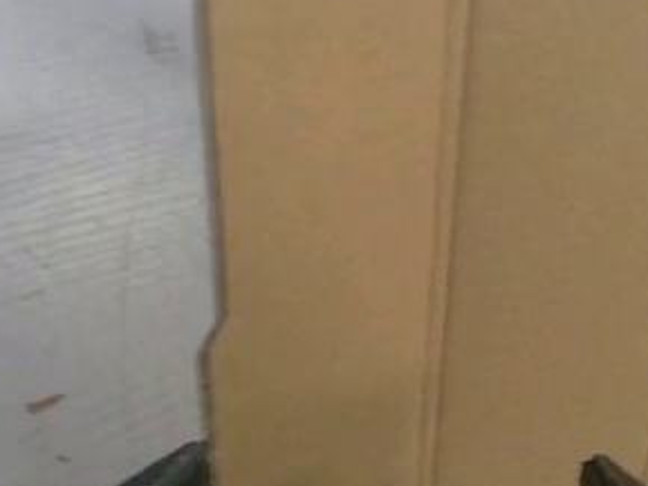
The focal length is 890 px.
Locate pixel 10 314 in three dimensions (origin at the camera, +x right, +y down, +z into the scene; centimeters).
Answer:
(-8.8, 2.1, 26.0)

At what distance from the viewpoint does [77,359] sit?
10.69 inches

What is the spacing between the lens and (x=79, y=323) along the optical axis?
275 mm

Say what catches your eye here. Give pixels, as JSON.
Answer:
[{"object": "paper box", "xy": [611, 157]}]

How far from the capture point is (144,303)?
0.964 ft

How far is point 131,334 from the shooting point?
28.7 centimetres

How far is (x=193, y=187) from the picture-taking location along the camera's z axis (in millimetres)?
318

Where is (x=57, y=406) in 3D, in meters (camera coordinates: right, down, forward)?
(-0.078, 0.048, 0.264)

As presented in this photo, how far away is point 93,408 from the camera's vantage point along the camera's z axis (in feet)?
0.89

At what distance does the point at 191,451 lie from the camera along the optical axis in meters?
0.14

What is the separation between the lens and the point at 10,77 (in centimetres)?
27.6
